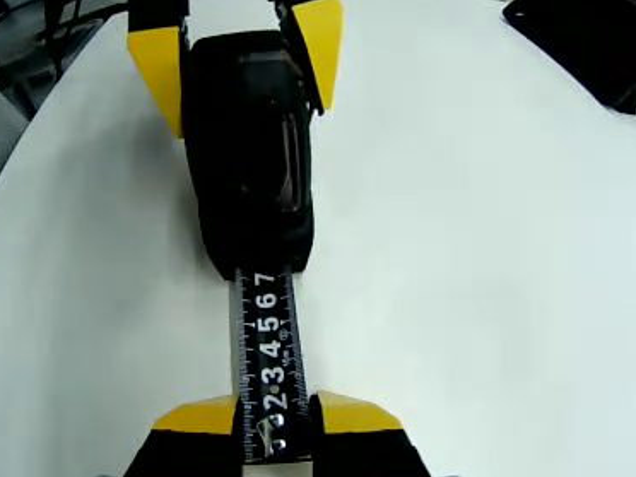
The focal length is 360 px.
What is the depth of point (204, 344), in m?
0.141
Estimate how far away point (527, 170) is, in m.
0.189
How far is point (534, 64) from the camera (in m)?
0.286
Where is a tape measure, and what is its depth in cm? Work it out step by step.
Pixel: (265, 327)
Endpoints: (240, 368), (302, 363)
Apparent span = √((302 − 240)² + (368 − 363)²) = 62 px
Actual span ≈ 2.2 cm
Depth = focal length × actual span ÷ apparent span = 360 × 2.2 ÷ 62 = 12.8 cm
